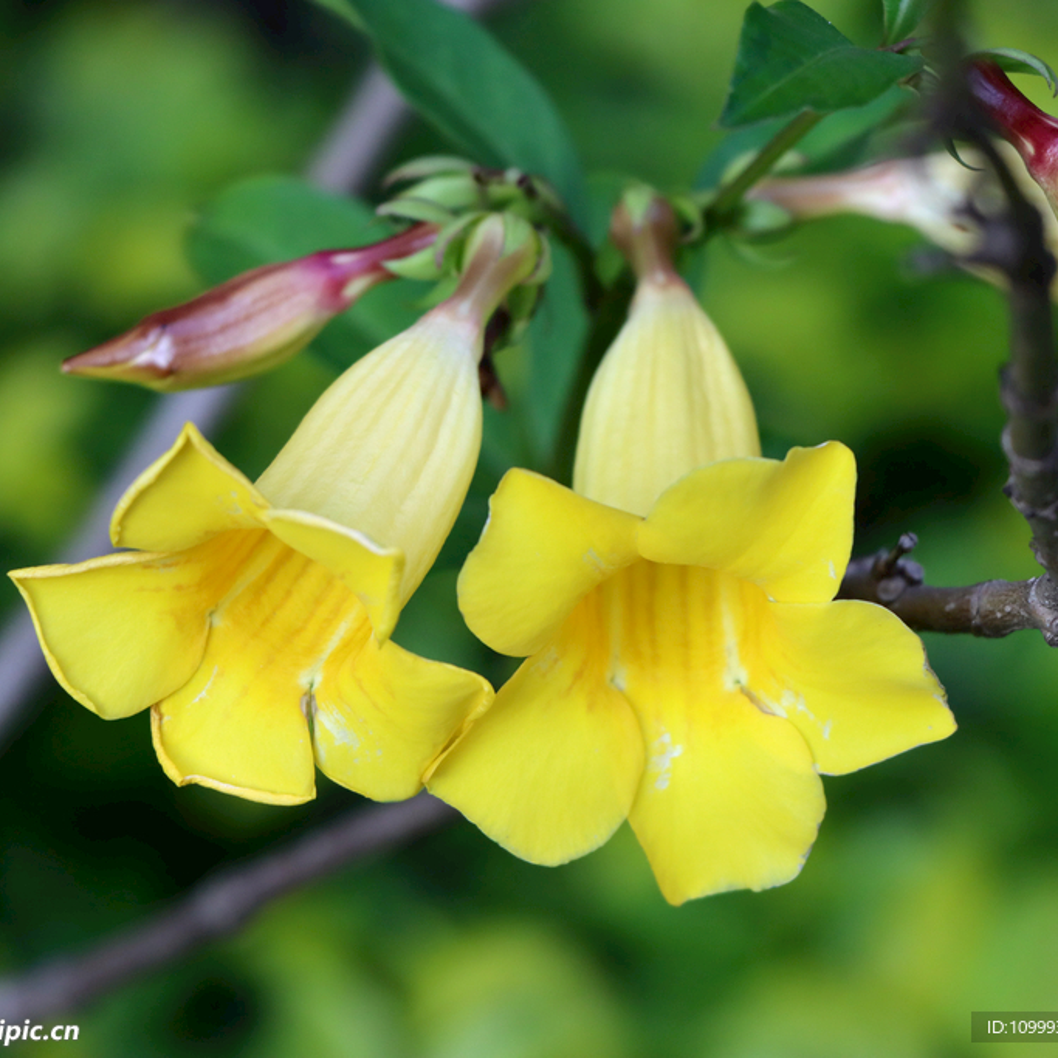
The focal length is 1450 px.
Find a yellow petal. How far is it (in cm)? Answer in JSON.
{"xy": [707, 739], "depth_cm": 14.7}
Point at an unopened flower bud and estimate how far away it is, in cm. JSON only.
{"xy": [245, 319], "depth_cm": 14.9}
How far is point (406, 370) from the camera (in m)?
0.148
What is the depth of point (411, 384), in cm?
14.8
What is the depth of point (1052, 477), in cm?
12.2
